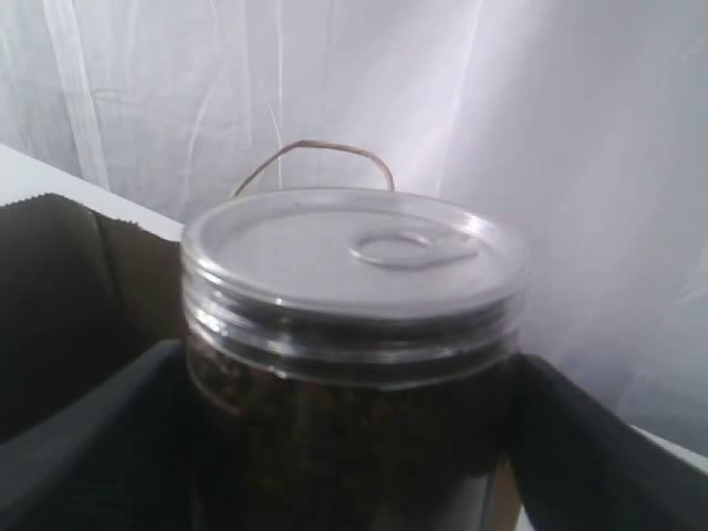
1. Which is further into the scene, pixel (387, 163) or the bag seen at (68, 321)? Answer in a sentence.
Of the two, pixel (387, 163) and the bag seen at (68, 321), the farther is pixel (387, 163).
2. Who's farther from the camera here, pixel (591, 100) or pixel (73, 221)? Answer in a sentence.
Of pixel (591, 100) and pixel (73, 221), the more distant from the viewpoint is pixel (591, 100).
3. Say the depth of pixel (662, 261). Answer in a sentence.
The distance from the camera to pixel (662, 261) comes out to 49.3 cm.
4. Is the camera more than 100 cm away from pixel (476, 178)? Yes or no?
No.
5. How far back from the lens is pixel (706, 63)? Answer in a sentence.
The estimated depth of pixel (706, 63) from the camera is 40.4 cm.
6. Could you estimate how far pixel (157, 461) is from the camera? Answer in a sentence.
Pixel (157, 461) is at a depth of 10.0 cm.
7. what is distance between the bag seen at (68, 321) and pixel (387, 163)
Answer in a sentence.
The 3D distance between the bag seen at (68, 321) and pixel (387, 163) comes to 41.9 cm.
